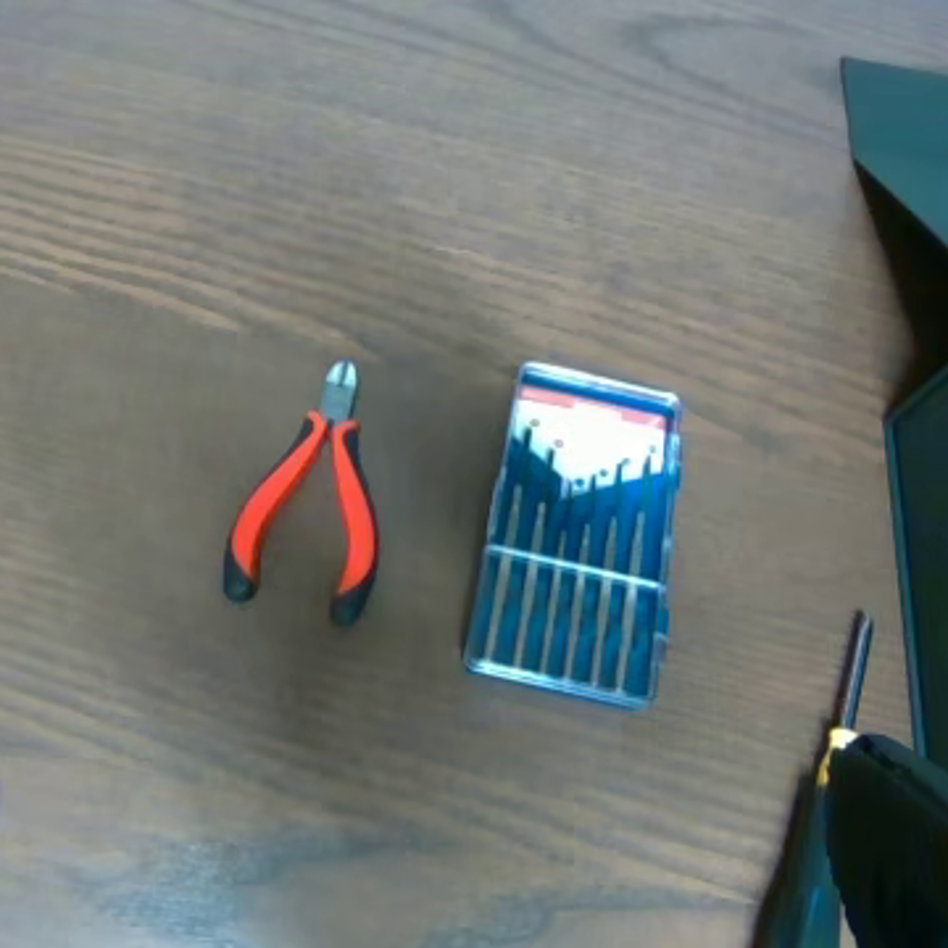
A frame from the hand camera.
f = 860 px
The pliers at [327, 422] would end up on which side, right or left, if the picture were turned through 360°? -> left
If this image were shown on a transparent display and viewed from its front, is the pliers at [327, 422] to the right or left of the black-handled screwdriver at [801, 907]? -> left
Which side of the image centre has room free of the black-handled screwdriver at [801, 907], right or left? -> left
